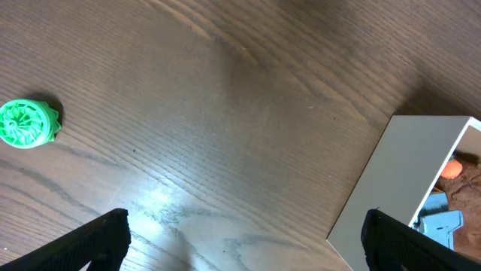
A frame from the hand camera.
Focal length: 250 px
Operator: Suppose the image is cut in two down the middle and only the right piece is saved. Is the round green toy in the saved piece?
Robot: no
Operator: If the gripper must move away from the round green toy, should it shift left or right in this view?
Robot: right
